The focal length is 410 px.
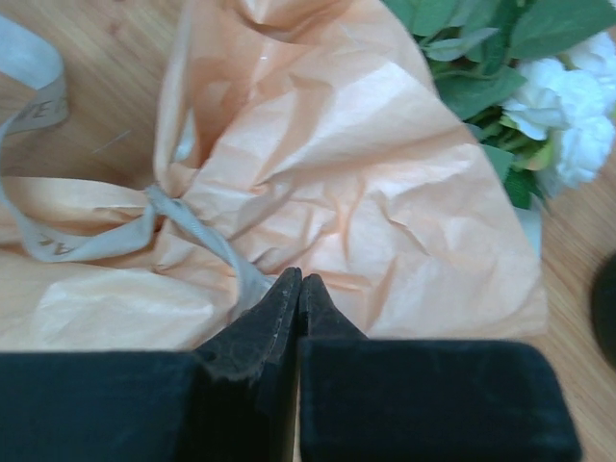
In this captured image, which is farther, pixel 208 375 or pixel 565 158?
pixel 565 158

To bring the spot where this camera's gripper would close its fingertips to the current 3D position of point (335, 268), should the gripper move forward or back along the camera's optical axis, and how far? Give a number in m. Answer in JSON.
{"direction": "forward", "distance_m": 0.033}

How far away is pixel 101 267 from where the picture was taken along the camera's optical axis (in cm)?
15.5

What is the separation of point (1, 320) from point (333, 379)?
16.7cm

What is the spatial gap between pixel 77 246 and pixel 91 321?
0.101ft

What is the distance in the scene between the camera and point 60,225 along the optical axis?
16.8 cm

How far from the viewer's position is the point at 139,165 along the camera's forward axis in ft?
0.721

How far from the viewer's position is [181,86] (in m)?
0.168

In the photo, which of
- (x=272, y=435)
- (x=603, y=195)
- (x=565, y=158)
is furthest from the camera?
(x=603, y=195)

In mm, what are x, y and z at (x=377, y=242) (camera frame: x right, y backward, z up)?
(31, -182, -5)

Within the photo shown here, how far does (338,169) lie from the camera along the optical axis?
0.567ft

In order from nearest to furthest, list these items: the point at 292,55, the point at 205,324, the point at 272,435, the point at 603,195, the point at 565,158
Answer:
the point at 272,435
the point at 205,324
the point at 292,55
the point at 565,158
the point at 603,195

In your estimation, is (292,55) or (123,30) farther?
(123,30)

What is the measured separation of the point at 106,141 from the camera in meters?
0.218

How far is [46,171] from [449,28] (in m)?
0.210

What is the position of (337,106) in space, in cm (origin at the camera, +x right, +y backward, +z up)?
(1.1, -15.6, 4.7)

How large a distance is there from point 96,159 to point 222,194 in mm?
95

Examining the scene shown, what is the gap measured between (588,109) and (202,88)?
19.1 cm

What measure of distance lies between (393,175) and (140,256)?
4.29 inches

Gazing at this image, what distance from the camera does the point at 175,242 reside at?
0.158 metres

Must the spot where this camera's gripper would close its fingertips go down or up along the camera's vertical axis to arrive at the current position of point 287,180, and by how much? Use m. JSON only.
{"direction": "up", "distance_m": 0.038}

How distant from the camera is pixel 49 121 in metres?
0.206

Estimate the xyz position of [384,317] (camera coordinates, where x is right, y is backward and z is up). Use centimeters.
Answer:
(3.3, -17.7, -3.7)

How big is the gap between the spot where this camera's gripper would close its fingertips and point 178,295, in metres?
0.045

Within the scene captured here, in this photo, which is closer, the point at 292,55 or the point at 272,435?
the point at 272,435

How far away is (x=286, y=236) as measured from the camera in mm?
177

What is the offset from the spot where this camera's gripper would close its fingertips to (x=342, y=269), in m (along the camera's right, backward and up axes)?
(0.017, -0.033, 0.000)
